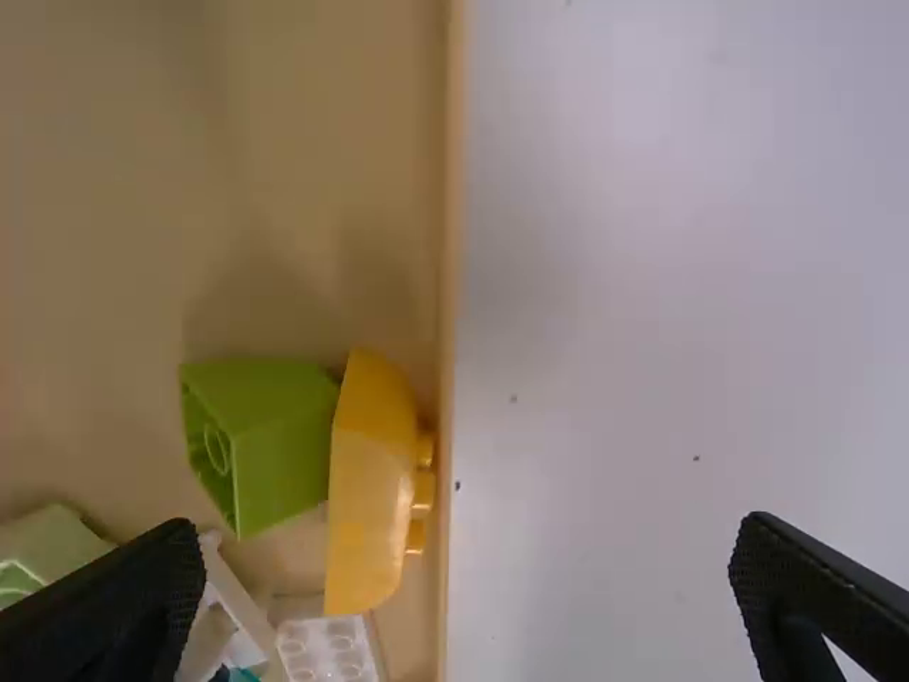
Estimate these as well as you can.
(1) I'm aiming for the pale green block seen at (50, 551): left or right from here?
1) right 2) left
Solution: 2
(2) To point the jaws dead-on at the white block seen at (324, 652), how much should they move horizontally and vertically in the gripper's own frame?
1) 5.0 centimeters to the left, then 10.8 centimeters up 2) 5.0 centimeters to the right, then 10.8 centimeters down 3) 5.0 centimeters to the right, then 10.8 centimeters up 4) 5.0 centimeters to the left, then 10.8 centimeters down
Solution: 4
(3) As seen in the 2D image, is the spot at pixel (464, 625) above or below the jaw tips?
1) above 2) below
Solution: 2
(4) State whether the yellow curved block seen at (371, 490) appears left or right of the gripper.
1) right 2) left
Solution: 2
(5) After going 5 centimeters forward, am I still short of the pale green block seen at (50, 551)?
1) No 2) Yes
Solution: 1
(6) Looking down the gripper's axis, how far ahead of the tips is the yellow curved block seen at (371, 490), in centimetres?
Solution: 2.9 centimeters.
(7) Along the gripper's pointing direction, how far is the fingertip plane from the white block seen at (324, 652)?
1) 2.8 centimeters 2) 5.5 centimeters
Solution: 2
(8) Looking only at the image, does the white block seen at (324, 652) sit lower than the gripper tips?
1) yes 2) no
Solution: 1
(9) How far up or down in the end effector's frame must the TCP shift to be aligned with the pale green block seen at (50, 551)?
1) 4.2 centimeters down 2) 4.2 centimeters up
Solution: 1
